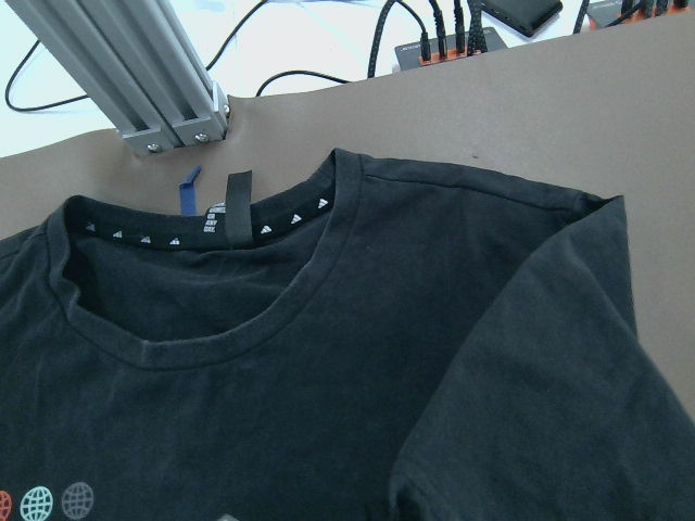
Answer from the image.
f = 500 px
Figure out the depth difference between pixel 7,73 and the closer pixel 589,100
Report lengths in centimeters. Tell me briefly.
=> 24.1 cm, approximately.
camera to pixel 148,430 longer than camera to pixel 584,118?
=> no
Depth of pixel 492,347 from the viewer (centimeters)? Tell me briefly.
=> About 25.0 cm.
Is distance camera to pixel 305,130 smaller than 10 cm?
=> no
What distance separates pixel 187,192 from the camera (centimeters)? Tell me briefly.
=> Close to 32.7 cm.
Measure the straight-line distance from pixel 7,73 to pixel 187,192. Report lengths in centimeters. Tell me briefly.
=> I'd say 39.7 cm.
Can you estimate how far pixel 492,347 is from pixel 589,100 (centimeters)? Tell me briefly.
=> roughly 17.9 cm
